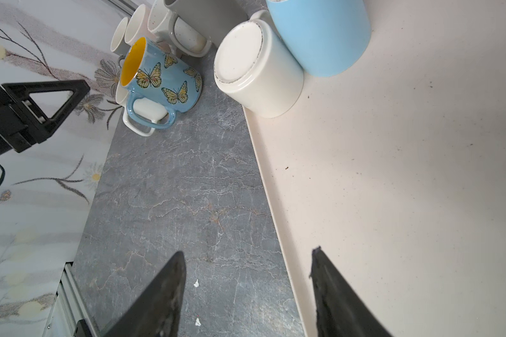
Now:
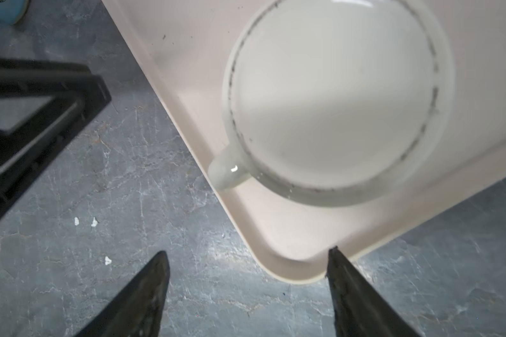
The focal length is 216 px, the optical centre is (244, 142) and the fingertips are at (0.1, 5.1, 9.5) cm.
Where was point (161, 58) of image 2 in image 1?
[281, 182]
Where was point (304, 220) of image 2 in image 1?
out of view
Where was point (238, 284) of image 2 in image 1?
out of view
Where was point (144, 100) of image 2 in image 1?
[258, 207]
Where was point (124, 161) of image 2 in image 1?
[231, 248]
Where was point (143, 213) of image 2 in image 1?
[235, 301]
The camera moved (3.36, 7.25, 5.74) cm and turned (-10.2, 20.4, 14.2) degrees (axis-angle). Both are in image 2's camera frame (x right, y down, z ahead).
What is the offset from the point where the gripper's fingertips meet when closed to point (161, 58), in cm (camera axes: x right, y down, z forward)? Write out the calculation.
In image 1: (281, 182)
Lens distortion: small, but non-square pixels can throw off triangulation
Estimated depth ≈ 20.3 cm
Right of the camera ≈ -7.8 cm
Down from the camera ≈ -7.4 cm
From the fingertips = (right, down, depth) - fingertips = (-7.8, -7.4, 20.3) - (0.1, 5.1, 9.5) = (-7.9, -12.5, 10.8) cm
Between the fingers? no
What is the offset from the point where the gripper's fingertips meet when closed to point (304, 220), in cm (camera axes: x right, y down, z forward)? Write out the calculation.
In image 1: out of view, so can't triangulate
Estimated depth ≈ 15.4 cm
Right of the camera ≈ 4.3 cm
Down from the camera ≈ 5.2 cm
From the fingertips = (right, down, depth) - fingertips = (4.3, 5.2, 15.4) - (0.1, 5.1, 9.5) = (4.2, 0.1, 5.9) cm
Between the fingers? no
